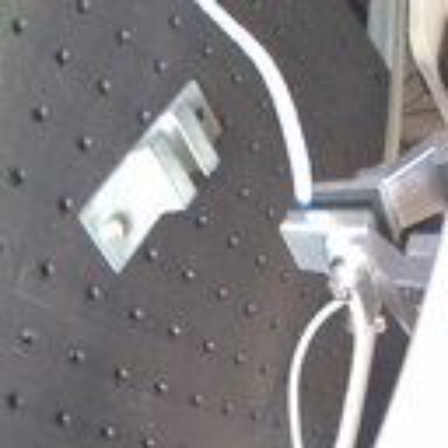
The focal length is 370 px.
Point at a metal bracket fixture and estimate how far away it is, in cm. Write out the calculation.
Pixel: (152, 180)
Opposite edges: (99, 246), (212, 117)
Apparent span = sqrt((212 - 99)^2 + (246 - 117)^2) = 171 px
True span: about 8.7 cm
Distance = focal length * true span / apparent span = 370 * 8.7 / 171 = 18.8 cm
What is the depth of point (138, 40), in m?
0.189
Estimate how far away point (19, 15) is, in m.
0.151
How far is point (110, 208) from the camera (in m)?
0.176
